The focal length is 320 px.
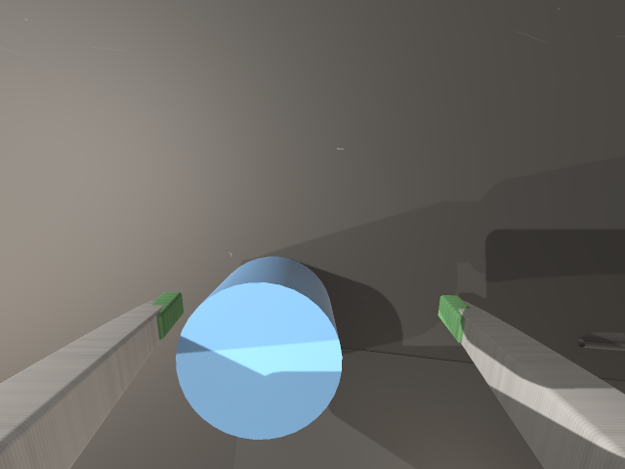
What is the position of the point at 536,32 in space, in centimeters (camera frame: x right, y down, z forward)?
(9.9, -8.9, 14.0)

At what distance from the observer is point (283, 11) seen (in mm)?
137

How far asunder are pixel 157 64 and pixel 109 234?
79mm

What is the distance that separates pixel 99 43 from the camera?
137 mm

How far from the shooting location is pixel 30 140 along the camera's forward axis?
0.141 m

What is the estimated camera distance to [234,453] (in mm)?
160

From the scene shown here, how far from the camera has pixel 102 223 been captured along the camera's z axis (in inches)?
5.72

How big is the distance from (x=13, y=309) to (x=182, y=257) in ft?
0.275

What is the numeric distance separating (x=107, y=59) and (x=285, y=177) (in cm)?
9.2

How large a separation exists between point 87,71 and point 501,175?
19.1 centimetres

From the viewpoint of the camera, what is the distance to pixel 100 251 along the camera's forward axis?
147mm

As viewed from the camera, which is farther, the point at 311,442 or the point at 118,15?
the point at 311,442

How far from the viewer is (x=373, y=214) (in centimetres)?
14.7

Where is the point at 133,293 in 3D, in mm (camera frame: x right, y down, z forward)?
(-85, 28, 149)

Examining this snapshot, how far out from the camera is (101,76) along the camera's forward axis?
13.8 cm

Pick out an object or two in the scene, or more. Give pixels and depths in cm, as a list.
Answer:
- cylinder (262, 351): 10.5 cm
